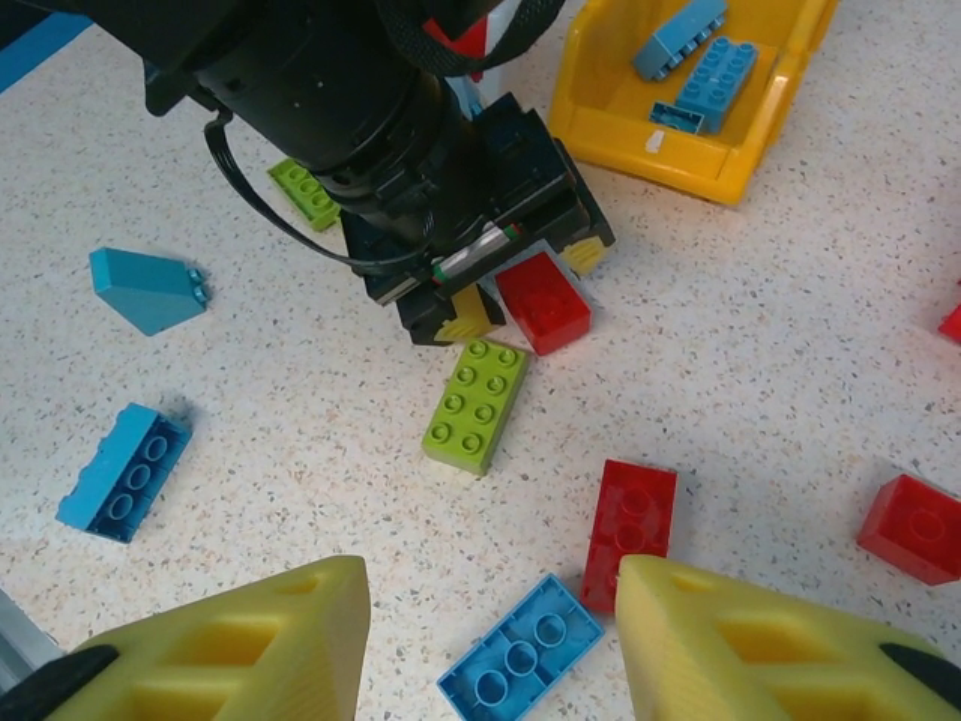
1. The long red brick at [631, 526] within 0.11 m of the fingers' ends? Write 1 for yes and 0 for no.
0
2. Can you tell me the distance from the gripper's fingers to the blue plate brick at [518, 661] (metres)?
0.166
